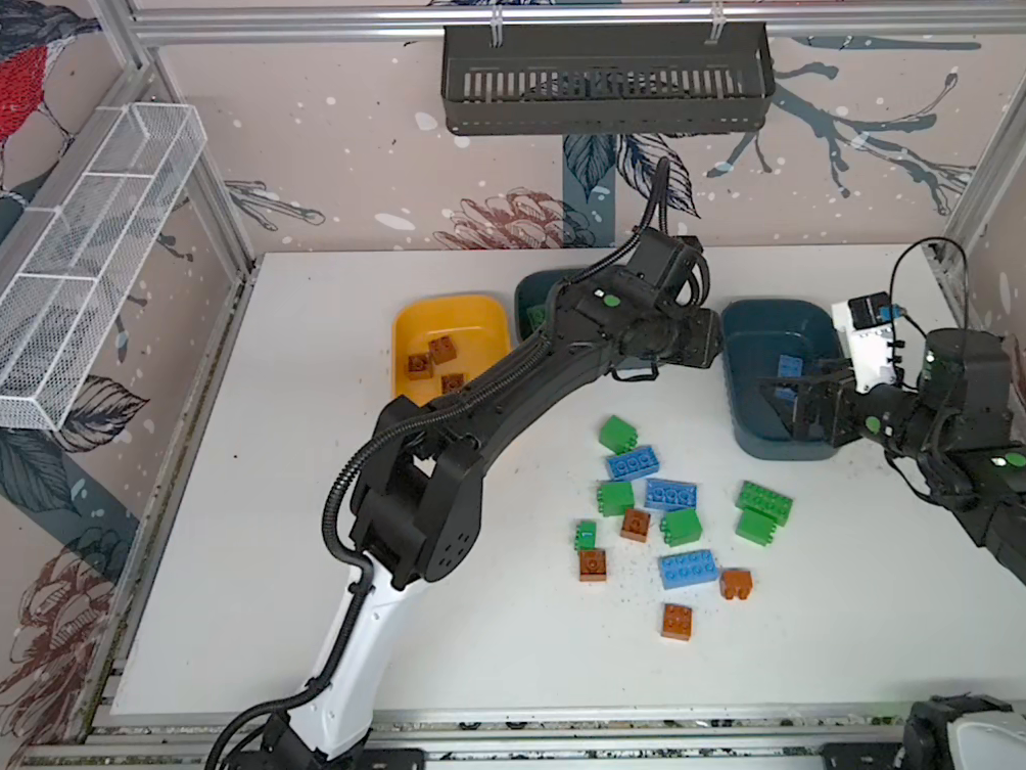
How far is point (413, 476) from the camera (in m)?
0.60
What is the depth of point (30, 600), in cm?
79.2
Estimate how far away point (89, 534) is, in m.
0.89
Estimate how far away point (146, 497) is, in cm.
101.4
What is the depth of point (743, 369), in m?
1.09
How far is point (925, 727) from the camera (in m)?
0.67
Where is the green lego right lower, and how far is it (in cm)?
(752, 525), 93.2 cm
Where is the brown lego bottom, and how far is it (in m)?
(678, 621), 0.839 m
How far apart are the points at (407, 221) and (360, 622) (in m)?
0.77
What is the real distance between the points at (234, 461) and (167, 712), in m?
0.30
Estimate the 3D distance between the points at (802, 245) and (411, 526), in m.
0.94
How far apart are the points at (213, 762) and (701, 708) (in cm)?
49.6
